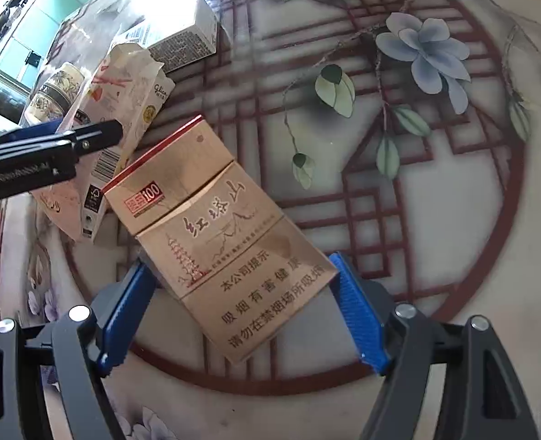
Which is farther from the spot the photo was taken from, the brown cigarette pack at (217, 238) or point (166, 41)?
=> point (166, 41)
Which is farther from the spot the photo was taken from, point (16, 62) or the patterned table at (451, 215)?
=> point (16, 62)
Which is farther from the spot the photo was taken from, point (137, 377) or point (145, 171)?
=> point (137, 377)
In this photo, does point (331, 373) lie less than 0.2 m from the point the shot was taken from? (Y/N)
=> Y
